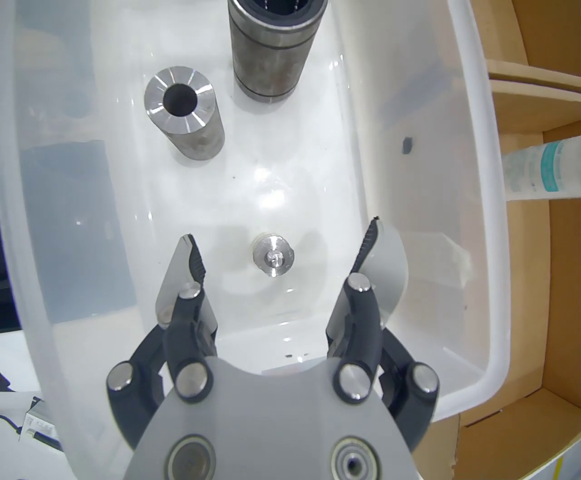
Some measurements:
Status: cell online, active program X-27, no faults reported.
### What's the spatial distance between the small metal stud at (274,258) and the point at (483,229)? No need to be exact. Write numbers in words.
Ten centimetres

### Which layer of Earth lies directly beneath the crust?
The mantle

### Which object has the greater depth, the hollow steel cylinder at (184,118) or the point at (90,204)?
The point at (90,204)

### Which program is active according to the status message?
The active program is X-27.

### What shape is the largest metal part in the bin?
It is a hollow cylinder.

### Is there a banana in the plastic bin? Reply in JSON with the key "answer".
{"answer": "no"}

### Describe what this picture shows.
A two-fingered gripper is held over a translucent white plastic bin containing three metal parts, with cardboard and a white bottle with a teal label off to the right.

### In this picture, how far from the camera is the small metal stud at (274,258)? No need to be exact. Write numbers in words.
Twelve centimetres

